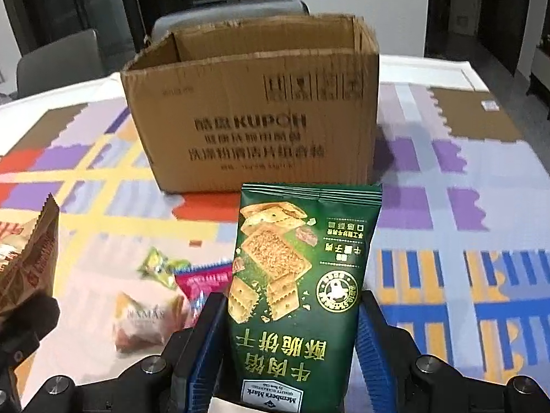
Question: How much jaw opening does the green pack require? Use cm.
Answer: A grasp on the green pack requires a jaw opening of about 4.1 cm.

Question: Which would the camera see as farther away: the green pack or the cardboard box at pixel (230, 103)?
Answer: Out of the green pack and the cardboard box at pixel (230, 103), the one further from the camera is the cardboard box.

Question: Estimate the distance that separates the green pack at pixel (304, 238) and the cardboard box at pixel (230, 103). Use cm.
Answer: The vector from the green pack at pixel (304, 238) to the cardboard box at pixel (230, 103) has a length of 20.9 cm.

